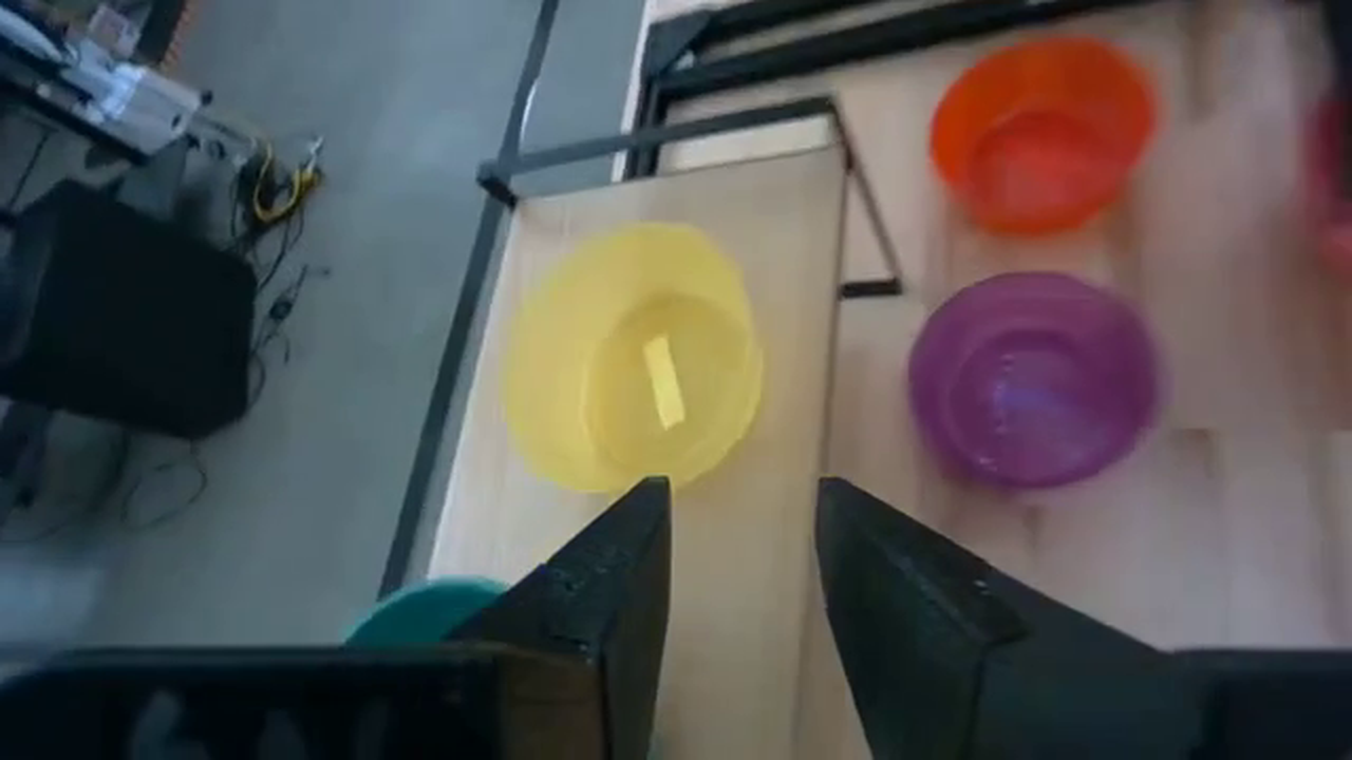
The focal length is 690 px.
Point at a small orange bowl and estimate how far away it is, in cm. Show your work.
Position in the image: (1044, 117)
Opposite edges: (977, 64), (1113, 200)
Apparent size = sqrt((1113 - 977)^2 + (200 - 64)^2) = 192 px
Physical size ≈ 11.7 cm
Distance from the camera = focal length * physical size / apparent size = 690 * 11.7 / 192 = 42.0 cm
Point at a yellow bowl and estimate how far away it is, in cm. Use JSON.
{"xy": [636, 357], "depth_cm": 32.7}
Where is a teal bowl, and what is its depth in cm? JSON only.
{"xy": [419, 613], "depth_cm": 25.4}
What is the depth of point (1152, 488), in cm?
34.8
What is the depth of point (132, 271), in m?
1.992
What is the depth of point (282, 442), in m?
2.052
